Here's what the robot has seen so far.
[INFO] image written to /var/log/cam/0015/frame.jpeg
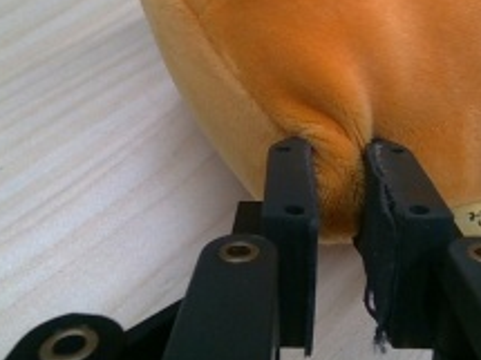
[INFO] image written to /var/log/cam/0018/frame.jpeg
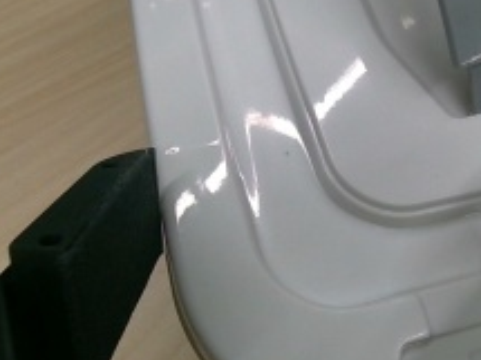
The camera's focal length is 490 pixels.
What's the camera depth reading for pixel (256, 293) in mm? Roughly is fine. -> Roughly 95 millimetres.
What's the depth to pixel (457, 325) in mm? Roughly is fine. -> Roughly 90 millimetres from the viewpoint.
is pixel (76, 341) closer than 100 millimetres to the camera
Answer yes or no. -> yes
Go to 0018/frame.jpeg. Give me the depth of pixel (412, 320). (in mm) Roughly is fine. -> 91 millimetres or so.
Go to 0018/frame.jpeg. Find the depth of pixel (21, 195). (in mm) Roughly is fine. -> 261 millimetres, roughly.
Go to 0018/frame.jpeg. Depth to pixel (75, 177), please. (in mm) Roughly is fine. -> The camera is 263 millimetres from pixel (75, 177).
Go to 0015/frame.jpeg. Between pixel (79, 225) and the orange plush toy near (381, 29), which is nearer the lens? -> That would be the orange plush toy near (381, 29).
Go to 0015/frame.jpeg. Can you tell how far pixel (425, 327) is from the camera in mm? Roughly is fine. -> 78 millimetres from the camera.
